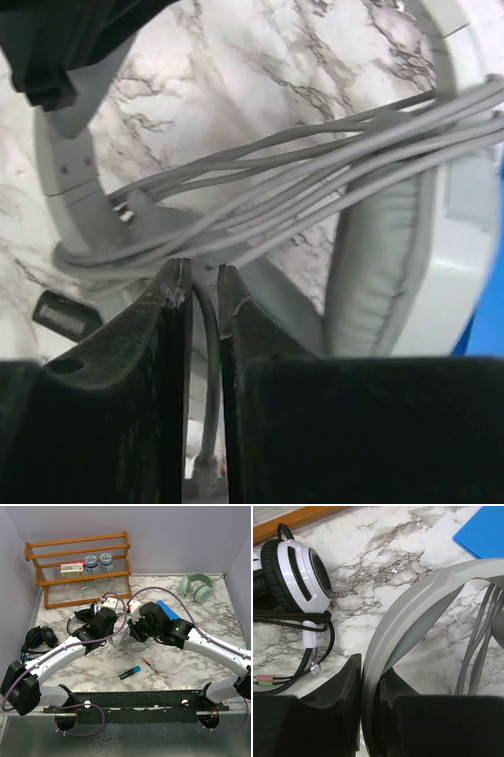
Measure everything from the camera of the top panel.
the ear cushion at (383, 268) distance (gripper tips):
6 cm
